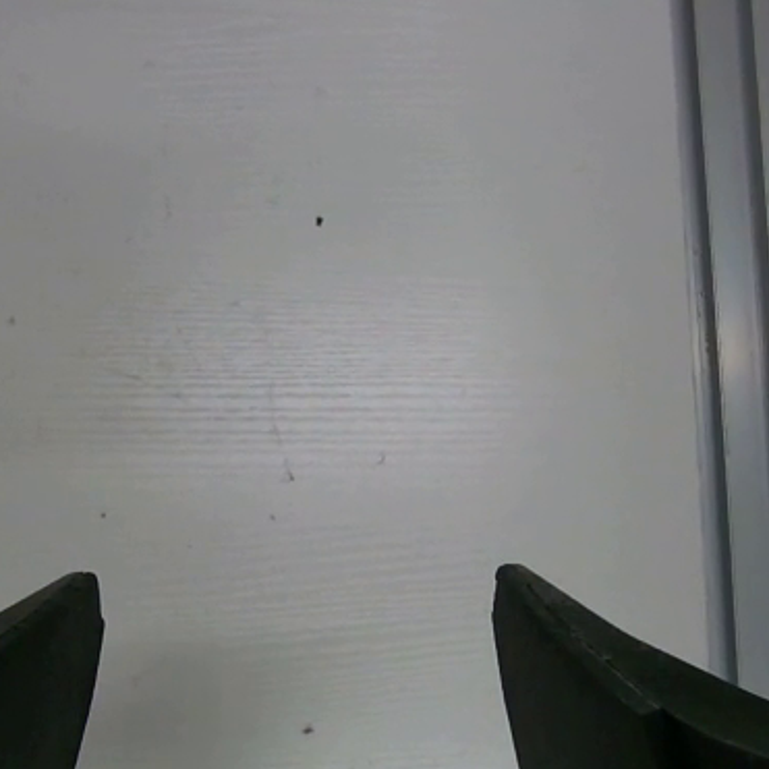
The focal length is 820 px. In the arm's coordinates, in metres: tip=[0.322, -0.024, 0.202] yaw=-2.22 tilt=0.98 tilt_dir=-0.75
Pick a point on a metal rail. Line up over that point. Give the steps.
Metal rail: pixel (747, 330)
Where the gripper would land: (253, 572)
Gap right in the image ≈ 0.222 m
Gap up in the image ≈ 0.104 m
Image right, in the arm's axes = (cos(yaw), sin(yaw)) = (cos(-2.22), sin(-2.22)) = (-0.605, -0.797)
Image up, in the arm's axes = (-sin(yaw), cos(yaw)) = (0.797, -0.605)
Move = gap right × image right + gap up × image up = 0.222 × (-0.605, -0.797) + 0.104 × (0.797, -0.605) = (-0.051, -0.240) m
New position = tip + move = (0.322, -0.024) + (-0.051, -0.240) = (0.271, -0.264) m
Length of the move = √((-0.051)² + (-0.240)²) = 0.245 m
Lined up before moving (within 0.02 m)? 0.245 ≥ 0.02, so no
